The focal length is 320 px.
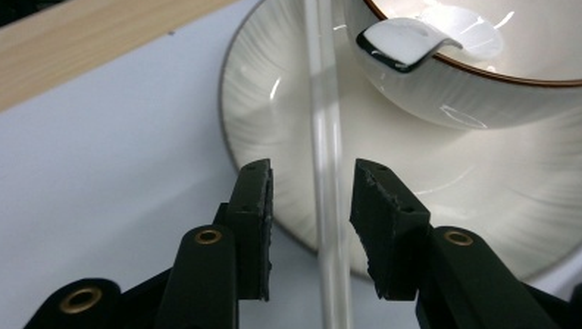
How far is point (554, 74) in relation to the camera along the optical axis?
0.477 feet

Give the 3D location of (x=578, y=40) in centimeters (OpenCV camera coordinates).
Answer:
(12.6, -5.5, 14.2)

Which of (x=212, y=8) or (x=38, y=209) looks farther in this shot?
(x=212, y=8)

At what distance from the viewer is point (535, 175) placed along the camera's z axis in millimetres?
152

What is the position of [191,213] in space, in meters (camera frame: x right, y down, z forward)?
(-0.050, 0.025, 0.159)

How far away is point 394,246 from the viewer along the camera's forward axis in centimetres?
7.7

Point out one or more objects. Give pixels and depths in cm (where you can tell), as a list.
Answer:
- white spoon (406, 41): 8.4 cm
- thin clear rod (327, 172)

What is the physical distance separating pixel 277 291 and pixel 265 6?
144 mm

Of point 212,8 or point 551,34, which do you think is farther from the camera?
point 212,8

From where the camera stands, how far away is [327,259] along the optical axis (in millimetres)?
122

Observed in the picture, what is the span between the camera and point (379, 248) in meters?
0.08

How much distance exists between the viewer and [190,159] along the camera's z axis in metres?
0.17

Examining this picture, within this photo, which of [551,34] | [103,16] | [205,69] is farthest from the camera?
[103,16]

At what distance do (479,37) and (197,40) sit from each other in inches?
6.25

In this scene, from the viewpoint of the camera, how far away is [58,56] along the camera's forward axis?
0.714 ft

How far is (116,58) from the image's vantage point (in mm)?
195

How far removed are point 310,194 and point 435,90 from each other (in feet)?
0.22

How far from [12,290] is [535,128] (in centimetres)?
26.8
